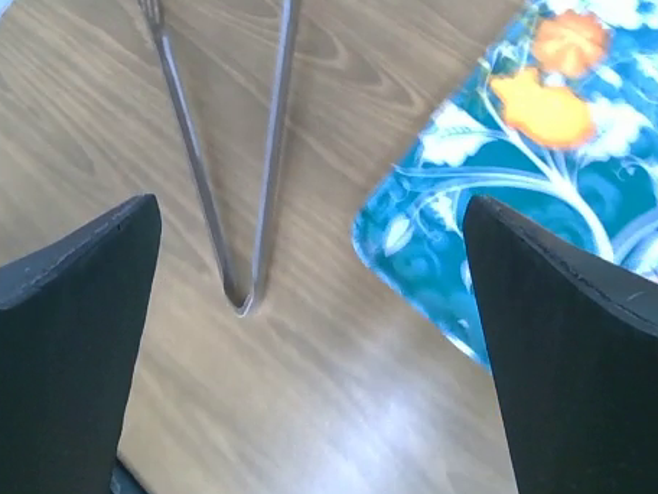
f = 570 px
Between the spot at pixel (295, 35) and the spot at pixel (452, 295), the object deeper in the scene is the spot at pixel (295, 35).
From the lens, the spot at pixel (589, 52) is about 35.2 cm away.
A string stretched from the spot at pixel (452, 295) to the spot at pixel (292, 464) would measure 13.7 cm.
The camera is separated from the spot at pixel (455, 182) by 35.2 cm.
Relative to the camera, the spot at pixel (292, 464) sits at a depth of 33.8 cm.
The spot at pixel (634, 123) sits 33.5 cm from the camera.
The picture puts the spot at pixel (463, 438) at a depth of 32.0 cm.
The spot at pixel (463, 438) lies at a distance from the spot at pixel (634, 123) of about 20.9 cm.
